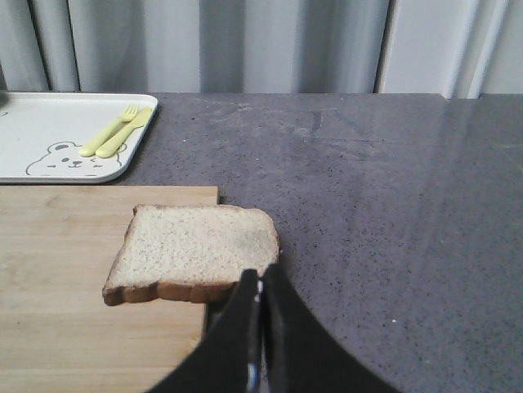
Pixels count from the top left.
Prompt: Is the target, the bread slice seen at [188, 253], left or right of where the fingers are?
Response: left

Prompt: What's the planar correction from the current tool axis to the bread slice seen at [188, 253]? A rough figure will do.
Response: left by 6 cm, down by 10 cm

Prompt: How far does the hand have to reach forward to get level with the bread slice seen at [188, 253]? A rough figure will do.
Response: 20 cm

